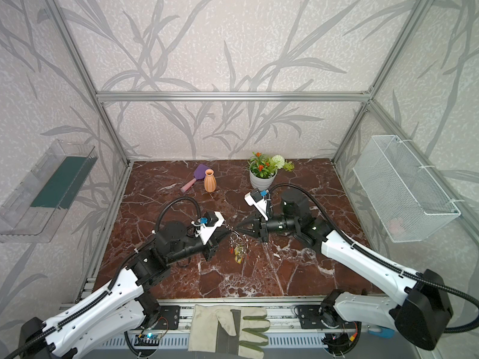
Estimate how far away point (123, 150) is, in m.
1.193
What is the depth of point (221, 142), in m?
1.188
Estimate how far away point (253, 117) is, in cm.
106.8
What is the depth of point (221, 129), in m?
1.125
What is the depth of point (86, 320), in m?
0.436
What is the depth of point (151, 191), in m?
1.105
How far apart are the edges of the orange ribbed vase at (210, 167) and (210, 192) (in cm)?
12.7
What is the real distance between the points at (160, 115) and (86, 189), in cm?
46.1
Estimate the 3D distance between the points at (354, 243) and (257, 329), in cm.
44.7
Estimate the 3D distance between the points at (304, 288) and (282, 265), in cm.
10.9
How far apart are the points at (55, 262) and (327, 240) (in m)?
0.872
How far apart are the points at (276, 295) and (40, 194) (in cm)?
85.1
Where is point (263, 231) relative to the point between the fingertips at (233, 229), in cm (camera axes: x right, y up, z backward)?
7.9, 0.6, 5.9
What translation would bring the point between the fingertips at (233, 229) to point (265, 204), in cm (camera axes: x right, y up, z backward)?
9.1, 8.0, 3.9
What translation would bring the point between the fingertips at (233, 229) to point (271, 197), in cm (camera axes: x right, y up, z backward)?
10.5, 10.1, 4.1
